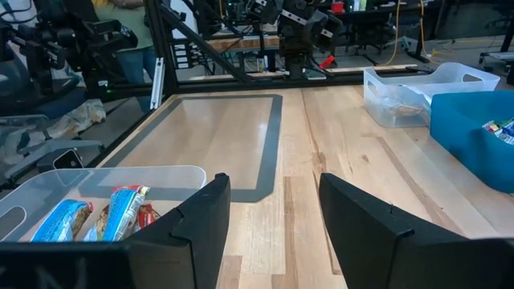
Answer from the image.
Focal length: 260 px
- how much further forward from fingertips to the teal bin at column 483, row 157
Use inches.
- 8.4 in.
- lateral delta fingertips to the teal bin at column 483, row 157
Use inches.
- 11.2 in right.
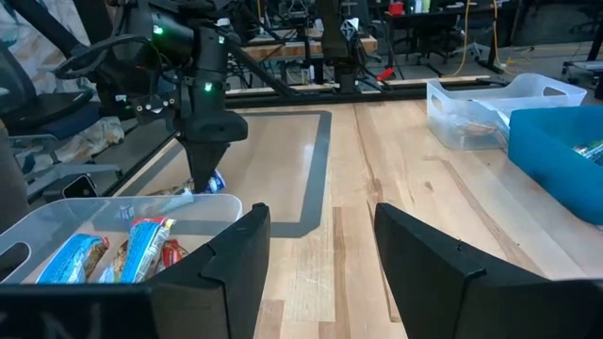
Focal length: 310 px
- how much further forward from fingertips to the teal bin at column 532, row 150
Use inches.
- 10.8 in.
- lateral delta fingertips to the teal bin at column 532, row 150
Use inches.
- 11.2 in right.
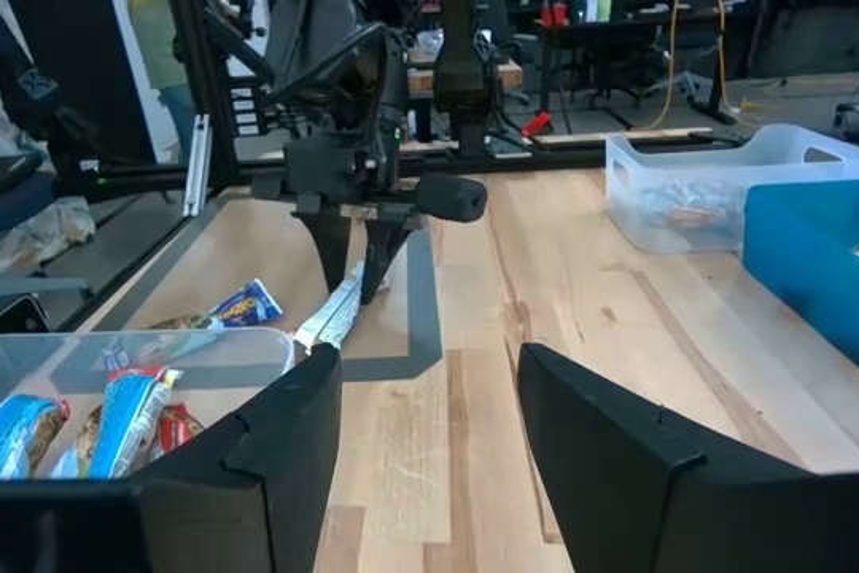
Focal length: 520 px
- how much further forward from fingertips to the teal bin at column 842, row 293
Use inches.
- 8.5 in.
- lateral delta fingertips to the teal bin at column 842, row 293
Use inches.
- 11.1 in right.
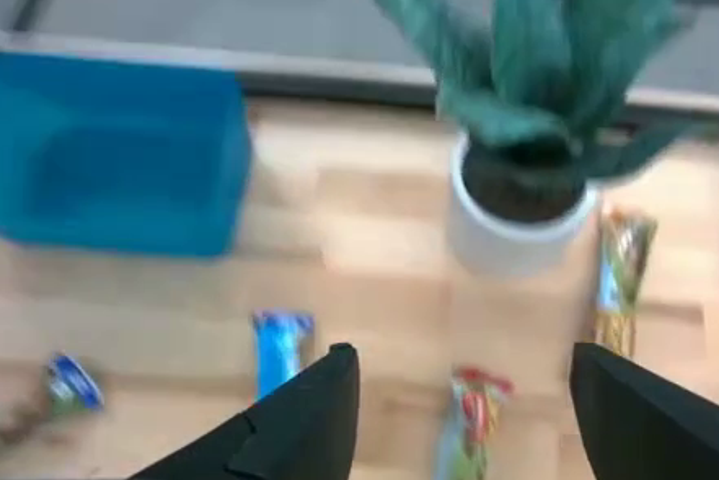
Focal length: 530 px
- how much further forward from fingertips to the wrapper at column 483, row 391
Use inches.
- 7.6 in.
- lateral delta fingertips to the wrapper at column 483, row 391
Use inches.
- 1.0 in right.
